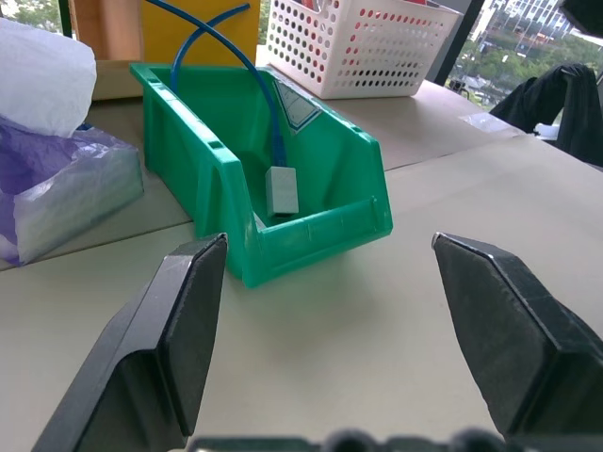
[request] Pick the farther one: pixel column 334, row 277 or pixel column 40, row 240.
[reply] pixel column 334, row 277
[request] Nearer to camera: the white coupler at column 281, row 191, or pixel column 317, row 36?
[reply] white coupler at column 281, row 191
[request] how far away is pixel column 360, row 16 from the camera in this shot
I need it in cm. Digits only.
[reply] 45.7
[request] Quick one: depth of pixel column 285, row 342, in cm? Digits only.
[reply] 21.3
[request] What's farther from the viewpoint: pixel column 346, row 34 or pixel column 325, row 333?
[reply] pixel column 346, row 34
